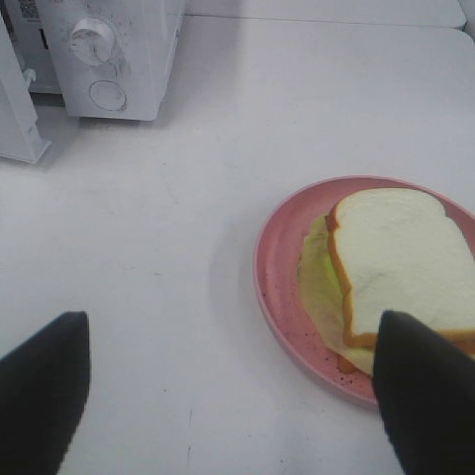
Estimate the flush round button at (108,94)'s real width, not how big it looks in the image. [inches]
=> around 1.4 inches
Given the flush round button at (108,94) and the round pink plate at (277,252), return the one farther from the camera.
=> the flush round button
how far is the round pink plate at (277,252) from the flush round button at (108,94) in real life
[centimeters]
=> around 23.4 centimeters
